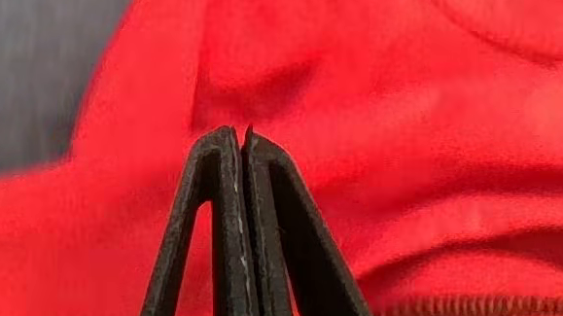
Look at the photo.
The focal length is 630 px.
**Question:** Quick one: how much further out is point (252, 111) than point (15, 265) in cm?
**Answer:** around 2.7 centimeters

